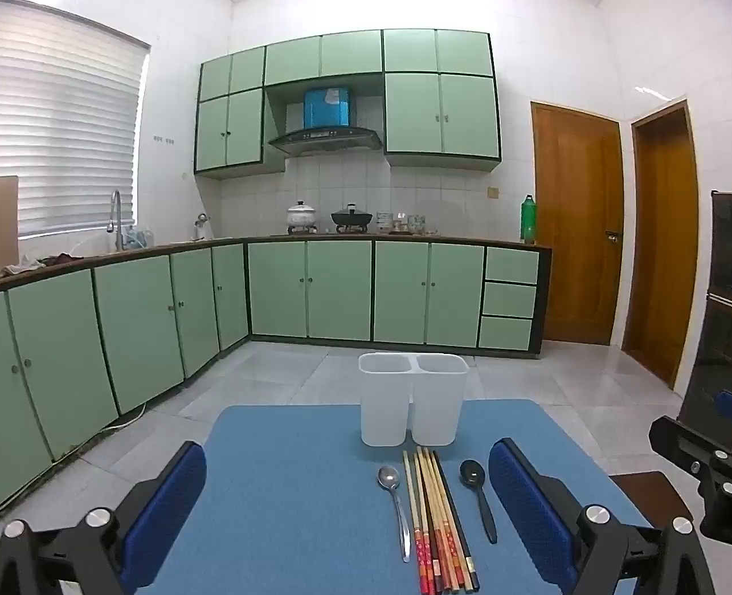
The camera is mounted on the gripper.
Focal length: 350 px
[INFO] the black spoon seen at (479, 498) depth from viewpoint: 0.3 m.
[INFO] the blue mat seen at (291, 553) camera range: 0.3 m.
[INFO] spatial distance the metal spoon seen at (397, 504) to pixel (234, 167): 2.7 m.
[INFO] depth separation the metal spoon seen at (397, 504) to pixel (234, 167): 2.1 m.
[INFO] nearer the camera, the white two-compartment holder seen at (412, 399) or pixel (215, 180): The white two-compartment holder seen at (412, 399).
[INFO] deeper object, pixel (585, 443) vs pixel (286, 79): Pixel (286, 79).
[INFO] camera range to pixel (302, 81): 2.2 m.
